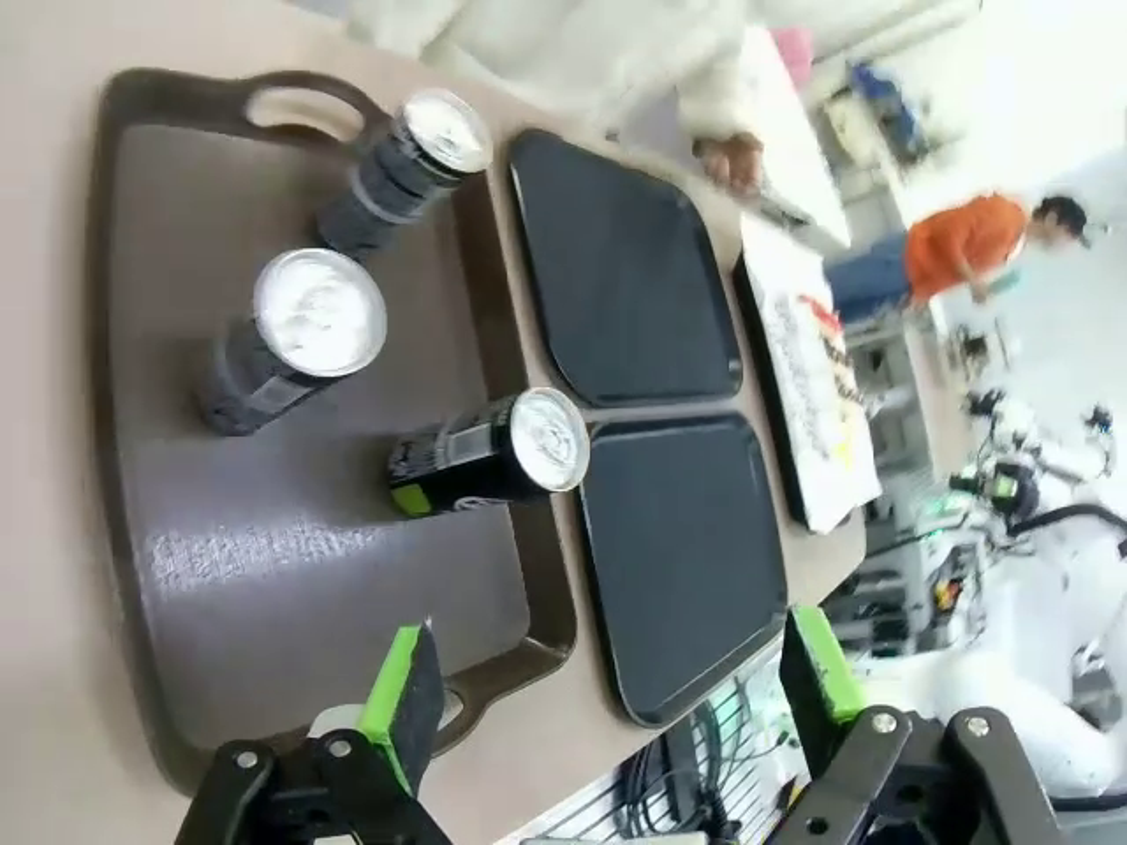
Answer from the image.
Question: Set the gripper width for the can at pixel column 518, row 449: how wide is it? Round it.
Answer: 4 cm

